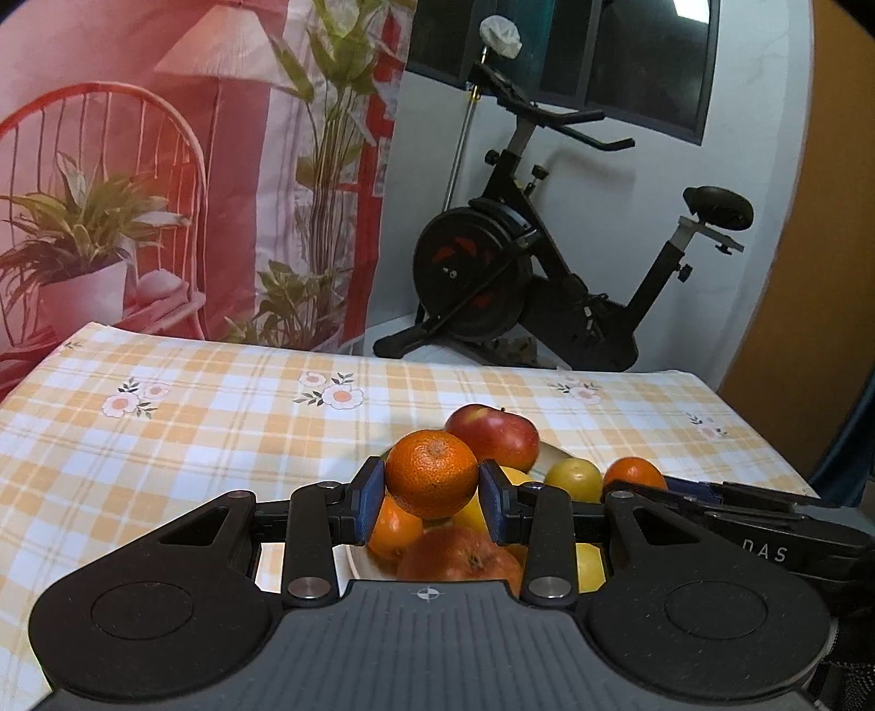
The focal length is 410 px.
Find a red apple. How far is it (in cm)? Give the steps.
Location: (499, 435)
Endpoints: (446, 423), (538, 446)
Apparent size = √((538 − 446)² + (446 − 423)²) = 95 px
Real size ≈ 6.6 cm
Depth = focal length × real size ÷ apparent size = 410 × 6.6 ÷ 95 = 28.5 cm
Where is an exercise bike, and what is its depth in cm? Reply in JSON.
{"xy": [475, 282], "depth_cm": 133.9}
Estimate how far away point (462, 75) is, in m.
1.395
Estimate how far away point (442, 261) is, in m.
1.408
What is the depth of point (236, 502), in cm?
8.9
